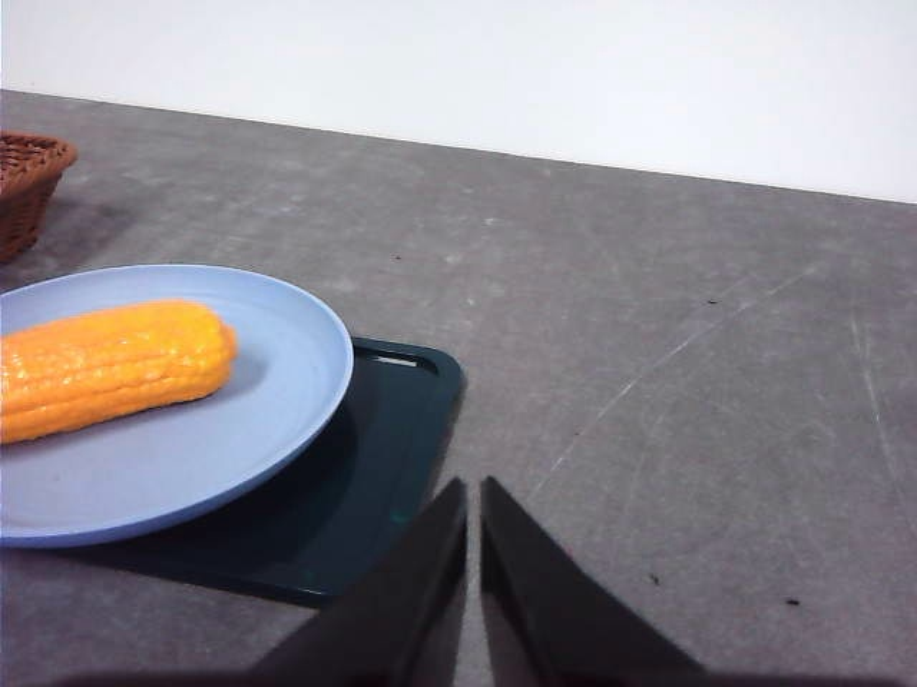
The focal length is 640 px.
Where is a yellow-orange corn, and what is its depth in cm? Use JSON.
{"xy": [80, 371], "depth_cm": 26.9}
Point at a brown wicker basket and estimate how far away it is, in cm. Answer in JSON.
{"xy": [33, 161], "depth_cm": 41.1}
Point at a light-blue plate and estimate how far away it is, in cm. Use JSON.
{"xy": [132, 475], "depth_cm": 26.8}
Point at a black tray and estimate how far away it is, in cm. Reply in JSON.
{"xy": [313, 528], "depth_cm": 25.8}
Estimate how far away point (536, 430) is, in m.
0.33
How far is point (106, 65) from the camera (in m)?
0.73
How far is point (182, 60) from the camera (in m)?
0.71
